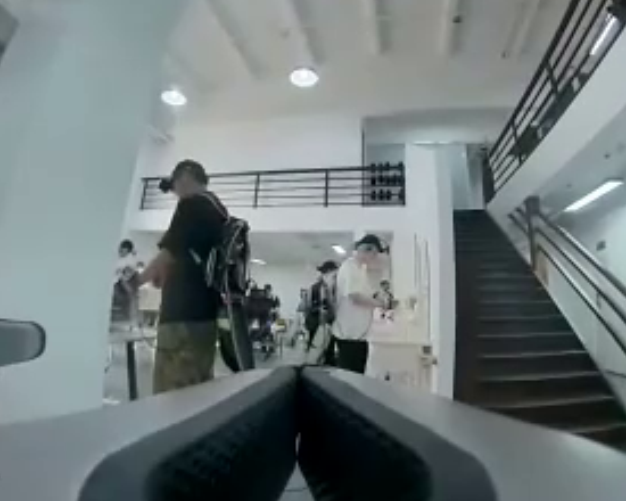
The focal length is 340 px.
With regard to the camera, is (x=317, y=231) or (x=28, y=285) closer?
(x=28, y=285)

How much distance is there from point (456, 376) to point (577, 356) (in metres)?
1.42

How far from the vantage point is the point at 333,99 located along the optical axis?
6.20 metres

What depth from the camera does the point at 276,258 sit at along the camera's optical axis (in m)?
7.06

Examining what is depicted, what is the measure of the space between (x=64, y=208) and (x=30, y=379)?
0.28 meters

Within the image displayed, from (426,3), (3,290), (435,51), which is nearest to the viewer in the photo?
(3,290)

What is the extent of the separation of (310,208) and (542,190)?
3.83m

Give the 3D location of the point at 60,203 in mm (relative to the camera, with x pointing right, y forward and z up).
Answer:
(-407, 474, 62)

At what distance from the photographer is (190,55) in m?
5.55

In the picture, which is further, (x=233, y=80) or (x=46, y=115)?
(x=233, y=80)

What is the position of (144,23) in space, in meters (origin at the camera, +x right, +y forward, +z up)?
(-0.363, 0.584, 0.472)

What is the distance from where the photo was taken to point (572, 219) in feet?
14.63

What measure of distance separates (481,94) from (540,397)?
18.091 ft

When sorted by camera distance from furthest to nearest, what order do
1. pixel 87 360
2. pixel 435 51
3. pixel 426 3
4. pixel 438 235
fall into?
pixel 435 51, pixel 426 3, pixel 438 235, pixel 87 360

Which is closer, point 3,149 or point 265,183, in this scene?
point 3,149

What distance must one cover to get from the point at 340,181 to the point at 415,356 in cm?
432.6

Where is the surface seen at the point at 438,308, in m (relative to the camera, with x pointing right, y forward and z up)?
(0.789, 2.141, -0.380)

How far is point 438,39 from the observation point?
546.0 centimetres

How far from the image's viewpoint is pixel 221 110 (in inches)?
258.75

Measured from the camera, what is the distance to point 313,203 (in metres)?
6.24

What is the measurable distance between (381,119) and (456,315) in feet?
17.02

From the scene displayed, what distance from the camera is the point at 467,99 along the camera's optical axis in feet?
18.97

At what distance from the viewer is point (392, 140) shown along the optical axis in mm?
6639
